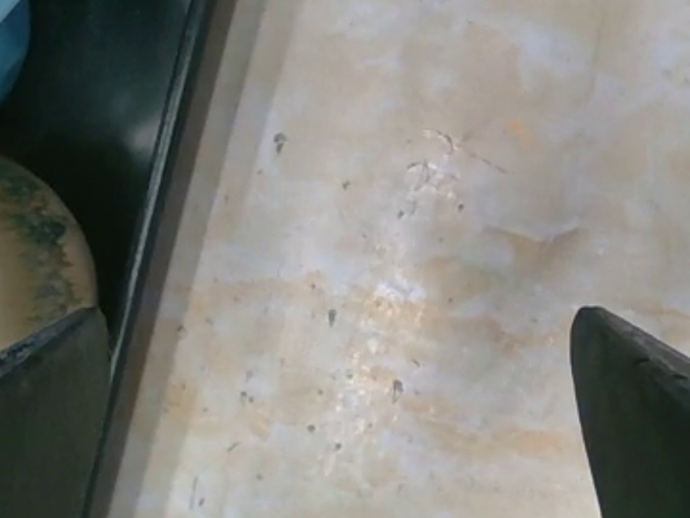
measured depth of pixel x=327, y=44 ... 25.0 cm
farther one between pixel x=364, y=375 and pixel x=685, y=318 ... pixel x=364, y=375
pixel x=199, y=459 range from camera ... 28.1 cm
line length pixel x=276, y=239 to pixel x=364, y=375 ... 5.1 cm
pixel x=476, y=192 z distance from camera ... 23.9 cm
